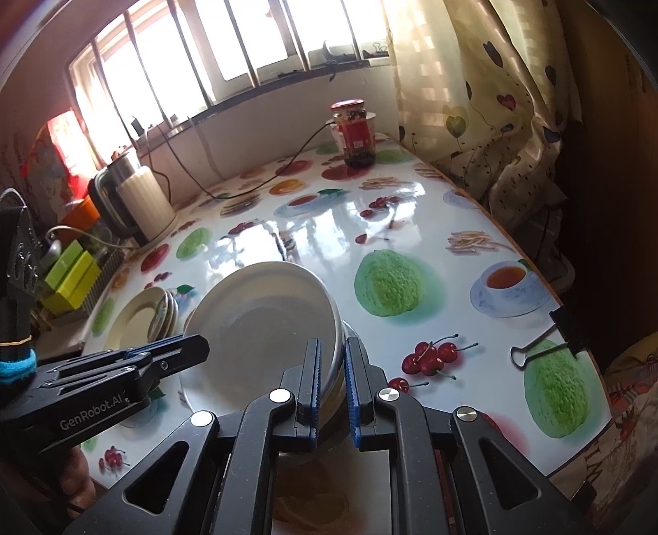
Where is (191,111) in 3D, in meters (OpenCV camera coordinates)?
(-0.391, -0.478, 0.522)

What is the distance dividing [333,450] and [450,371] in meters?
0.111

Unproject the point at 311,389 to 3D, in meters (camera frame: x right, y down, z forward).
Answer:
(-0.006, 0.039, 0.083)

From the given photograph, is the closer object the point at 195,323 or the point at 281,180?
the point at 195,323

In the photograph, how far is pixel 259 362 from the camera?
0.153m

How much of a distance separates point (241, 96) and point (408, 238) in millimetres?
586

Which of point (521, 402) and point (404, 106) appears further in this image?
point (404, 106)

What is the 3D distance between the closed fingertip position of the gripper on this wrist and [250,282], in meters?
0.073

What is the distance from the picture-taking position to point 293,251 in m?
0.332

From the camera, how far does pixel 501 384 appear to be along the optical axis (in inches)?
6.03

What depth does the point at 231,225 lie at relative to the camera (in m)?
0.437

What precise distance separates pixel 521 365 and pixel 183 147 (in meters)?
0.844

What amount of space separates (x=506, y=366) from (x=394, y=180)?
1.123 feet

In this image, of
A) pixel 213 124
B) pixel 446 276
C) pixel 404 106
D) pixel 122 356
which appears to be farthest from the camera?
pixel 213 124

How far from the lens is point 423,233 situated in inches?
11.43

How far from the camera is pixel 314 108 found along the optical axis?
1.838ft

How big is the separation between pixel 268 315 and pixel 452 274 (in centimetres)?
18.7

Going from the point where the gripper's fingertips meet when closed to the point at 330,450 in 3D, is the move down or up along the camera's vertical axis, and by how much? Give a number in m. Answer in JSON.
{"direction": "down", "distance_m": 0.091}

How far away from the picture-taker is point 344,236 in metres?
0.327

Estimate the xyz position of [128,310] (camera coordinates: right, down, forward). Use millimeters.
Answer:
(-312, 49, 303)

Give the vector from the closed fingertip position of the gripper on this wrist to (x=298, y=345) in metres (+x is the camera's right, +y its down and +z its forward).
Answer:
(-0.019, 0.003, 0.017)

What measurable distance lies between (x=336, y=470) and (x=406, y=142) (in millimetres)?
651

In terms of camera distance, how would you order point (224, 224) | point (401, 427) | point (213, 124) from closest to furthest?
point (401, 427), point (224, 224), point (213, 124)

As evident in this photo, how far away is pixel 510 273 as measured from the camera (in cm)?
21.7

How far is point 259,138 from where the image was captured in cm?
59.9

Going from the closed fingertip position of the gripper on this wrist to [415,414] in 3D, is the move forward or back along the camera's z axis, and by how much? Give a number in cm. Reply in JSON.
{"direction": "back", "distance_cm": 6.3}

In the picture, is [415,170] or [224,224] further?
[224,224]
